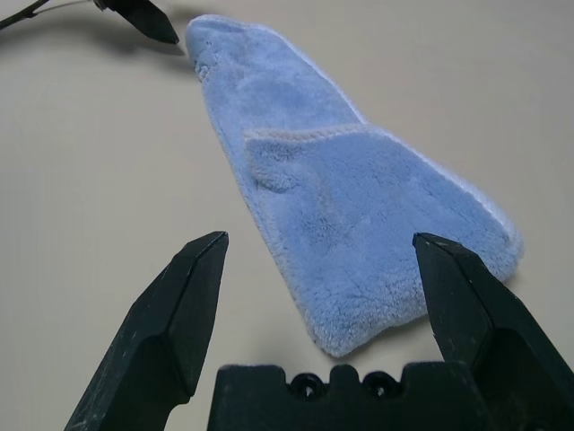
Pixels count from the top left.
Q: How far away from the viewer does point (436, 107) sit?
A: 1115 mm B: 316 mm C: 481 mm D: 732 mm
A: B
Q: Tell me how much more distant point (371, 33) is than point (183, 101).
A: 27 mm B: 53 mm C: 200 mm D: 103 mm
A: D
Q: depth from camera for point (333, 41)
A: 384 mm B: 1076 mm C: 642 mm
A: A
